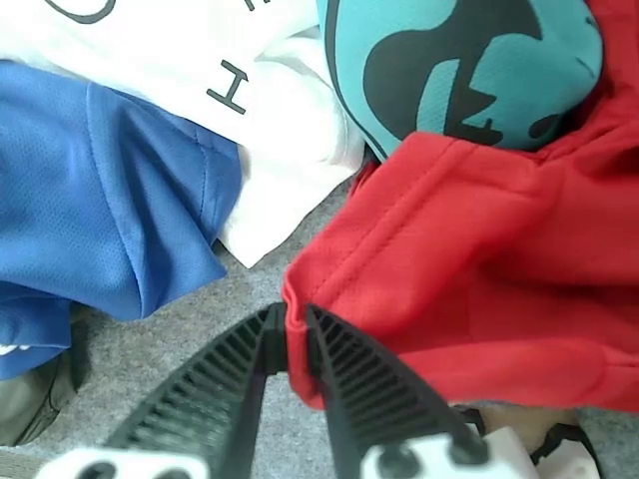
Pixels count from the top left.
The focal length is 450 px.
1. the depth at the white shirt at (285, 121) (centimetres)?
18.9 cm
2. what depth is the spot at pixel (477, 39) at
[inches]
4.9 in
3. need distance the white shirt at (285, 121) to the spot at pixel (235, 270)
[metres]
0.085 m
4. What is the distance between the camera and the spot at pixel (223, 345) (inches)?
4.3 in
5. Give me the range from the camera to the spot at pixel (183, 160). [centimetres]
19.0 cm
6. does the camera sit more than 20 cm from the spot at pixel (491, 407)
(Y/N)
Y
